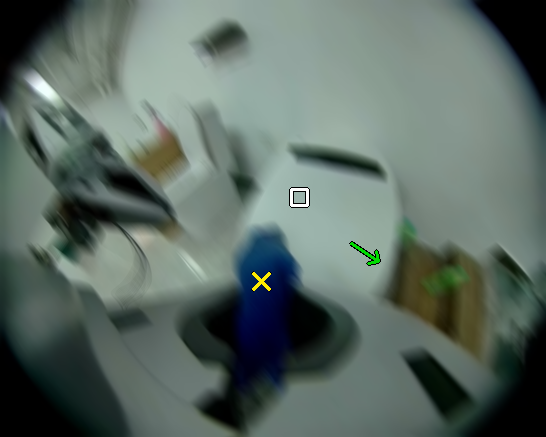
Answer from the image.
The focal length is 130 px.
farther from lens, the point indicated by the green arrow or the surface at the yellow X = The point indicated by the green arrow
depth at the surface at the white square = 13.4 inches
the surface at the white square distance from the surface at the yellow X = 12.1 inches
